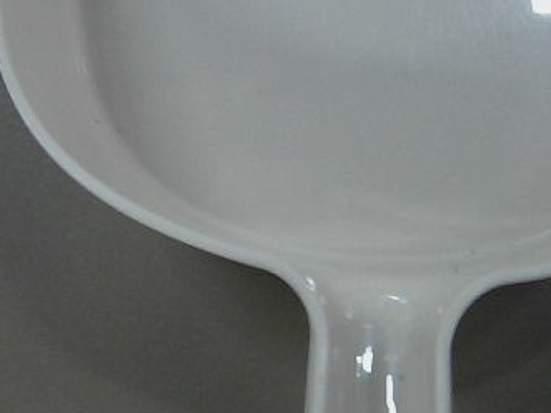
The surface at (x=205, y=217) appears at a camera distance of 9.3 in.
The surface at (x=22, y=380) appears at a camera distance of 9.2 in.
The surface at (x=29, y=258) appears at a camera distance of 9.5 in.
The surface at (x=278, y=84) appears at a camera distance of 9.6 in.
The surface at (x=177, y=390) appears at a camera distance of 9.1 in.
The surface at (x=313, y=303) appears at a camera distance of 8.1 in.
